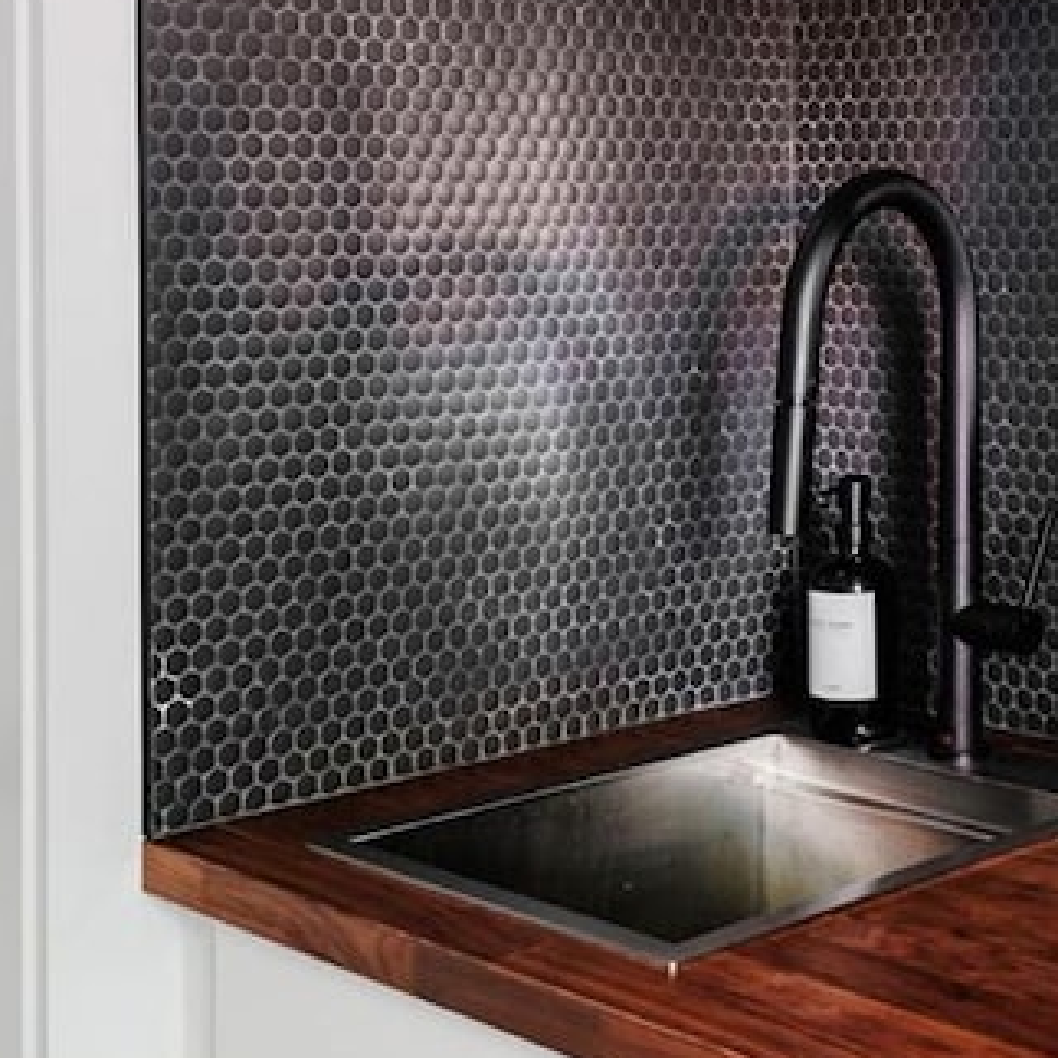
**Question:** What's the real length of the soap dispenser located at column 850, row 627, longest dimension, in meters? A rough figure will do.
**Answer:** 0.2 m

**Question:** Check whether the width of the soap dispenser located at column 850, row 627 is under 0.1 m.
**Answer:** Yes

